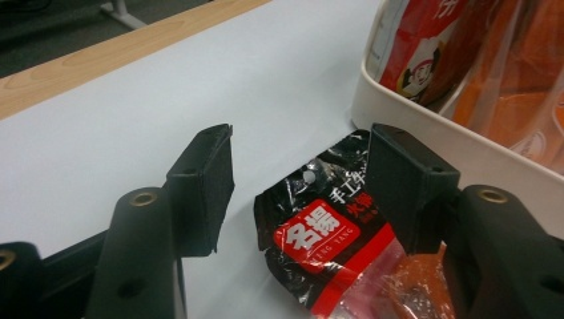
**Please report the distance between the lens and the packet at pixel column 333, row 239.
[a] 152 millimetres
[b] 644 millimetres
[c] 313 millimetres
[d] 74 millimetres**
a

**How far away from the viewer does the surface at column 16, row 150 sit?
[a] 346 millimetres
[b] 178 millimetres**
b

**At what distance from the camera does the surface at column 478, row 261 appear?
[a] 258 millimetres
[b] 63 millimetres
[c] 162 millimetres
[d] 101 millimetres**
b

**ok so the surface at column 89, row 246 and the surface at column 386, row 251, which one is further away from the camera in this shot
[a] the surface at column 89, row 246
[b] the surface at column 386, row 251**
b

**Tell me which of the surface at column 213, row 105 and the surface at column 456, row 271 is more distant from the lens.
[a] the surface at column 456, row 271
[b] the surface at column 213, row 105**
b

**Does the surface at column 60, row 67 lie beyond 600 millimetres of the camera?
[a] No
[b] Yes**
a

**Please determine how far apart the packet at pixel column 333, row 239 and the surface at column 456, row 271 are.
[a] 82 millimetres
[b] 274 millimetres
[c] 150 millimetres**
a

